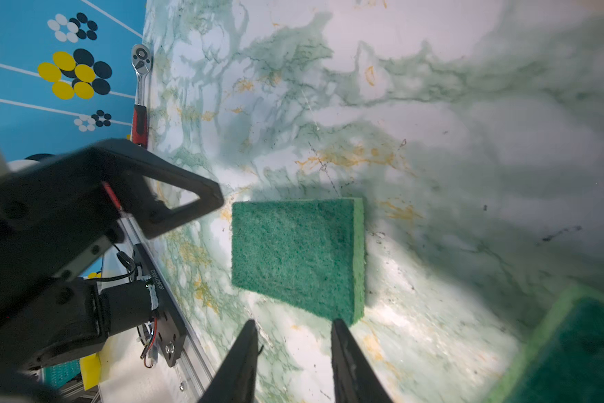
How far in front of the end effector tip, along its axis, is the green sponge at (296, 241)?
About 70 mm.
